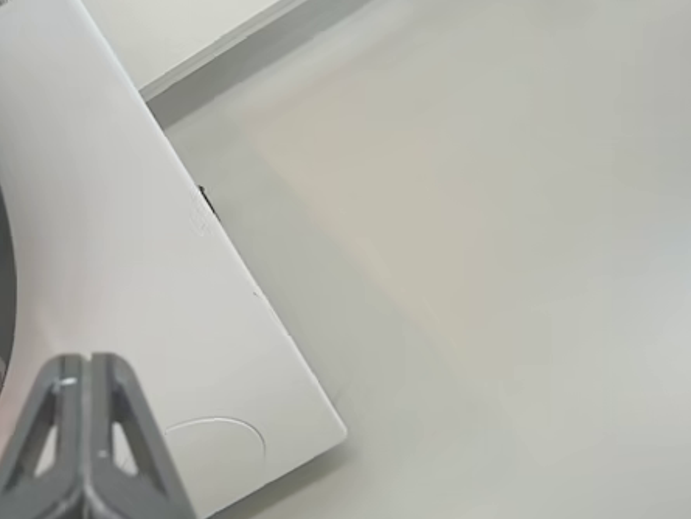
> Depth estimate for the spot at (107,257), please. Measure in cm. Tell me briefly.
In camera coordinates, the spot at (107,257) has a depth of 42.9cm.
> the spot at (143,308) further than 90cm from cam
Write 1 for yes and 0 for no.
0
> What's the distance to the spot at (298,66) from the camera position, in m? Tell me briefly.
The distance between the lens and the spot at (298,66) is 1.089m.
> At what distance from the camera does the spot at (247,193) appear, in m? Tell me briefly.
The spot at (247,193) appears at a camera distance of 0.926m.
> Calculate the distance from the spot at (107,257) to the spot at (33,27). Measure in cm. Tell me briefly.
Taking depth into account, the spot at (107,257) and the spot at (33,27) are 13.3cm apart.
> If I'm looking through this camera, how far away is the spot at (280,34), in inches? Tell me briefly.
The spot at (280,34) lies at roughly 43.4in from the camera.
